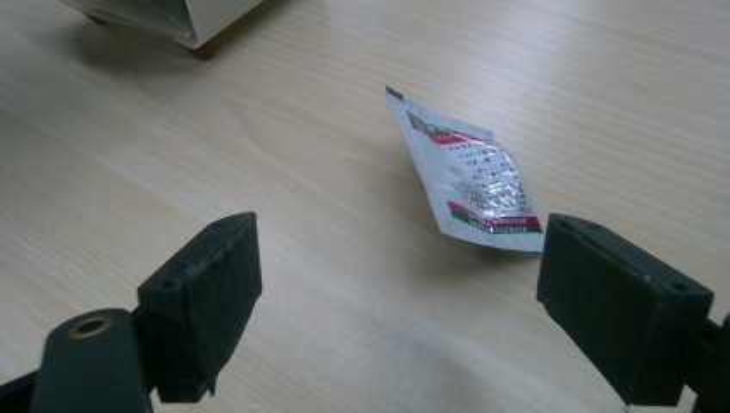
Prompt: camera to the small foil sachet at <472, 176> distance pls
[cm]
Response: 17.1 centimetres

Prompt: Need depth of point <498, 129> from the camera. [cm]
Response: 20.9 centimetres

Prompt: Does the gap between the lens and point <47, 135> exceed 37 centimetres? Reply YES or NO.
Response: NO

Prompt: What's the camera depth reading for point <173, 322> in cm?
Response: 6.3 centimetres

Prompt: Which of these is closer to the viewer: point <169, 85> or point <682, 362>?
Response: point <682, 362>

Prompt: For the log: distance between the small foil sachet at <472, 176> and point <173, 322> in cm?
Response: 13.9 centimetres

